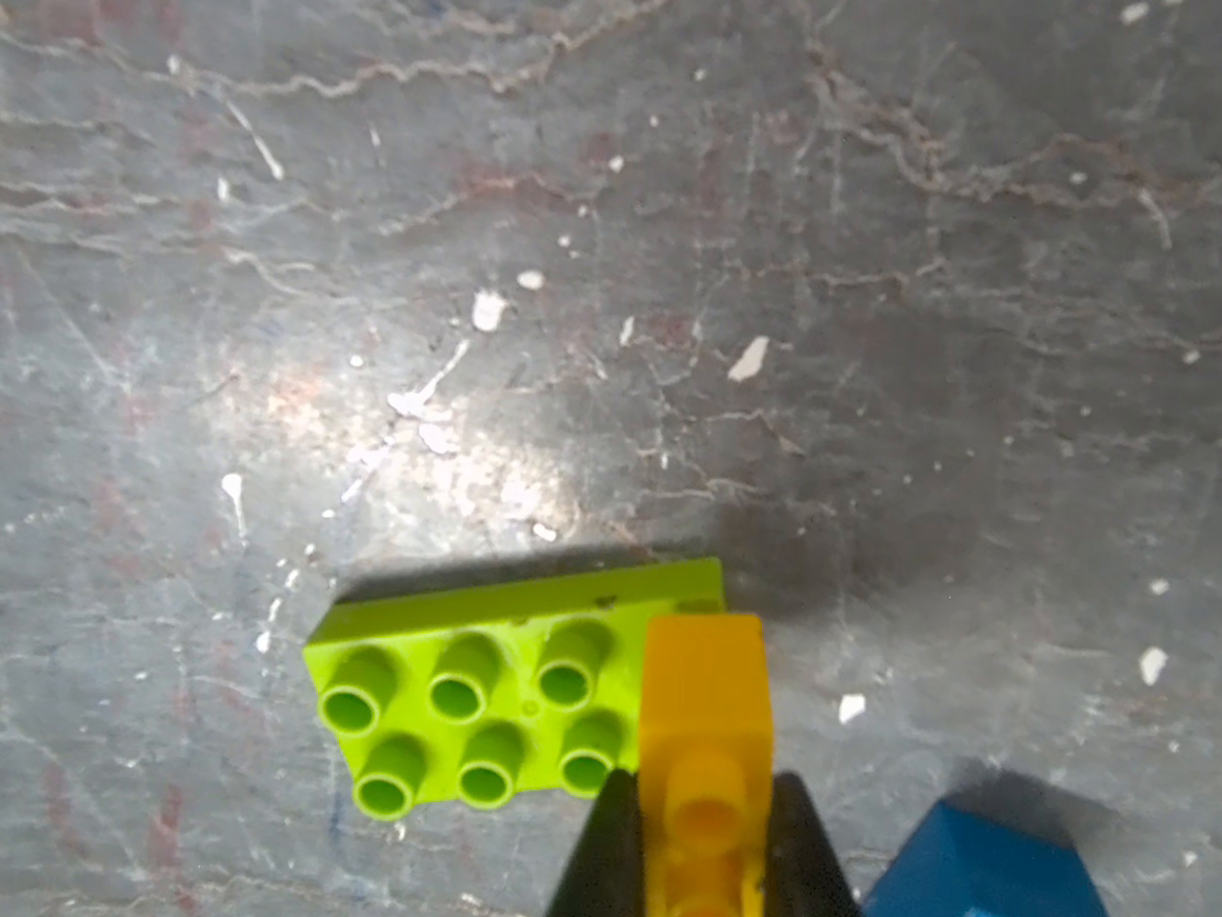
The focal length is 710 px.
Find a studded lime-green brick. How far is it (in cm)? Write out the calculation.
Pixel: (474, 690)
Endpoints: (509, 583), (534, 788)
Size in pixels = √((534 − 509)² + (788 − 583)²) = 207 px
Actual size ≈ 3.1 cm
Depth = focal length × actual size / size in pixels = 710 × 3.1 / 207 = 10.6 cm
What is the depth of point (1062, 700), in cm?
12.2
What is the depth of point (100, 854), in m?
0.135
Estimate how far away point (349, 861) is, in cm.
13.5
